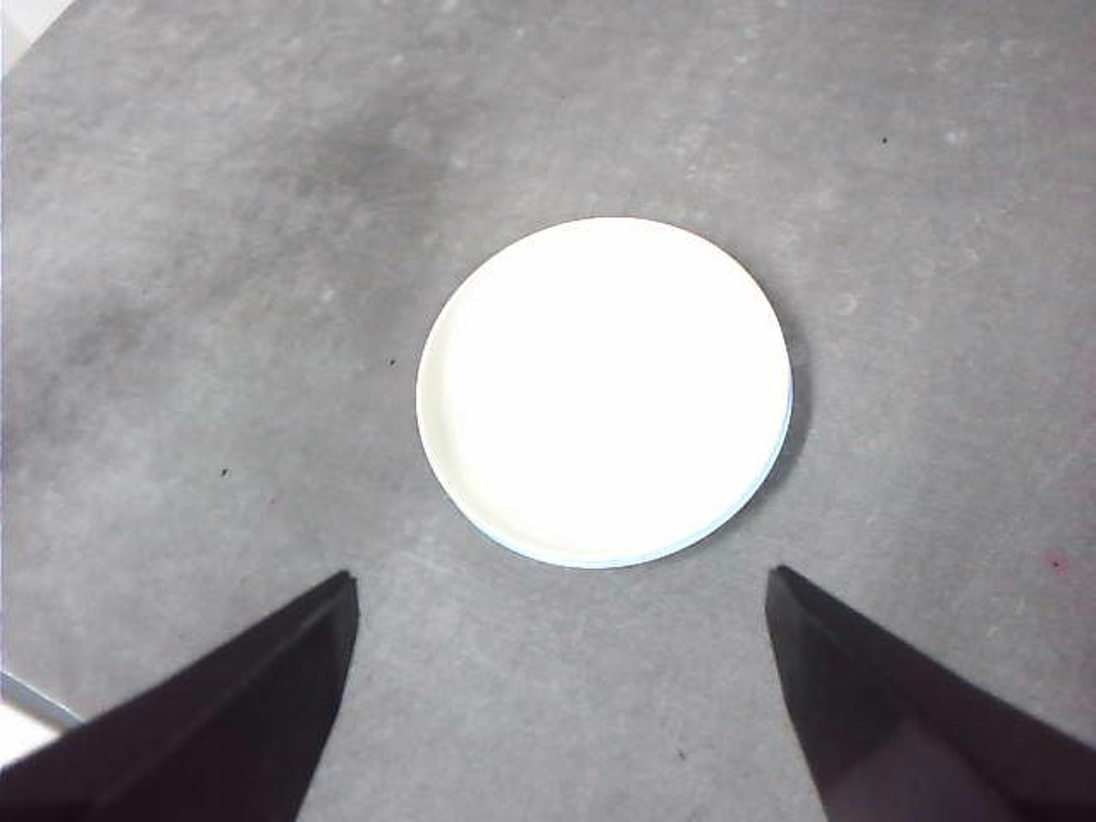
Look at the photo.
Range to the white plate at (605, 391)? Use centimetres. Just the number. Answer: 44.1
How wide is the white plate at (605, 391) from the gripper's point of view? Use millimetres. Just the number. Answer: 210
